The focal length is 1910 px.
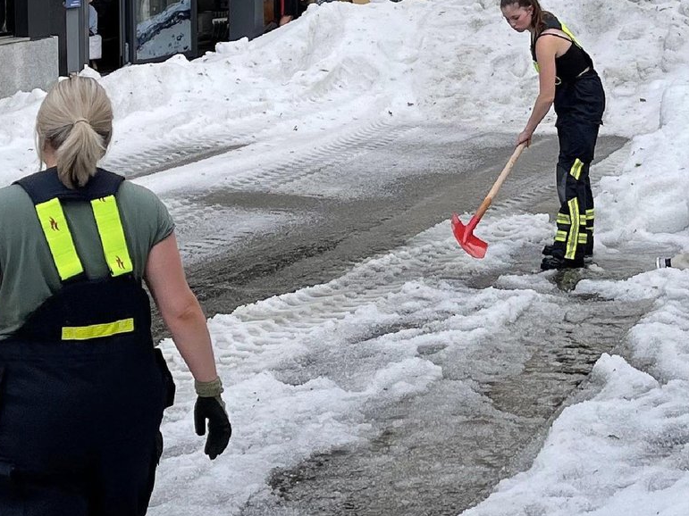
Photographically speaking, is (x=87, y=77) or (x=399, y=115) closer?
(x=87, y=77)

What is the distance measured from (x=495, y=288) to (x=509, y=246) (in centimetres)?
137

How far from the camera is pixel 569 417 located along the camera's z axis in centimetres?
757

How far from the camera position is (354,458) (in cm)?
729

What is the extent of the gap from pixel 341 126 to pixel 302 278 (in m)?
7.62

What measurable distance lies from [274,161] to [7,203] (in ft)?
37.7

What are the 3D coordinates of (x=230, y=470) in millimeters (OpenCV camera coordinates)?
(-421, 782, 7038)

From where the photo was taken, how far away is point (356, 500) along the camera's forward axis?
677 centimetres

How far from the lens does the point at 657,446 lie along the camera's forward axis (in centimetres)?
719

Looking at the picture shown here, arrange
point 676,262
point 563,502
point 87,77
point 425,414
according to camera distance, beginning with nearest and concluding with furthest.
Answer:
1. point 87,77
2. point 563,502
3. point 425,414
4. point 676,262

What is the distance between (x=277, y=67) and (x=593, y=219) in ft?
33.7

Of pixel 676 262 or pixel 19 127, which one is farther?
pixel 19 127

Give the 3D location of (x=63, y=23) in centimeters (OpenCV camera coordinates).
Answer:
(-297, -248, 2007)

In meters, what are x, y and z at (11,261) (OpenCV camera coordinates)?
(-0.76, 0.01, 4.34)

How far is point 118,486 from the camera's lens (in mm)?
4484

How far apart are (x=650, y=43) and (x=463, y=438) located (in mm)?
14525

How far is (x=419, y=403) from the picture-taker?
8089 mm

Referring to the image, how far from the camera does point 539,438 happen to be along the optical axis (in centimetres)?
749

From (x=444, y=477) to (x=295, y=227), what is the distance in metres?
5.76

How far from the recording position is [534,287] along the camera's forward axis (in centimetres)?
1055

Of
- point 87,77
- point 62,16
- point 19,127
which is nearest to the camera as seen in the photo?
point 87,77

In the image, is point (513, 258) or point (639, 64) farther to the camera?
point (639, 64)

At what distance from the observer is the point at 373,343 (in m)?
9.13
